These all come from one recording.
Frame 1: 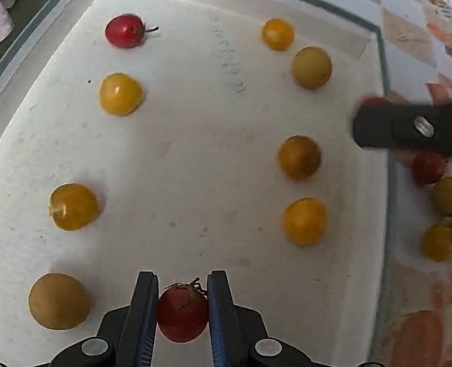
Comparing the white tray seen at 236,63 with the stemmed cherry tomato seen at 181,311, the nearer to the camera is the stemmed cherry tomato.
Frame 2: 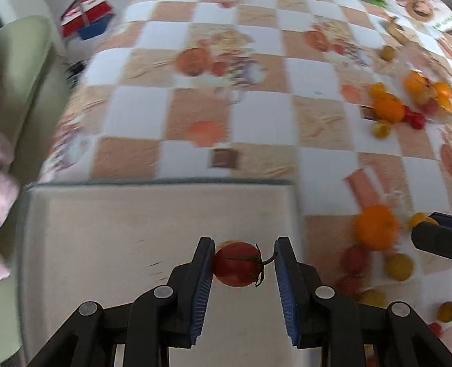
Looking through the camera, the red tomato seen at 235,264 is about 11 cm away.
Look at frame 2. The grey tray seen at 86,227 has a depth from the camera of 18 cm.
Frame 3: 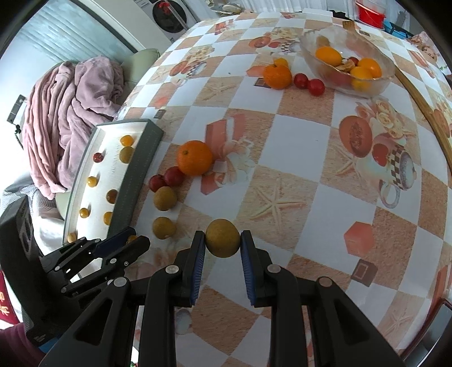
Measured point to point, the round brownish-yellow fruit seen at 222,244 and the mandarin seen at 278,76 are 19 cm apart.
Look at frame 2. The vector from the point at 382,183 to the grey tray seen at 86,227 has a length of 27 cm.
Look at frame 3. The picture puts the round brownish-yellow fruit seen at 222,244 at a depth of 11 cm.
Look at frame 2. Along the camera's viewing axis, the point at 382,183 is 22 cm out.
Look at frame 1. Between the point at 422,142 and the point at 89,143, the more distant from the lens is the point at 89,143.
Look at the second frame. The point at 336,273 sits 18 cm from the camera.
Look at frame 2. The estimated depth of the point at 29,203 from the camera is 16 cm.
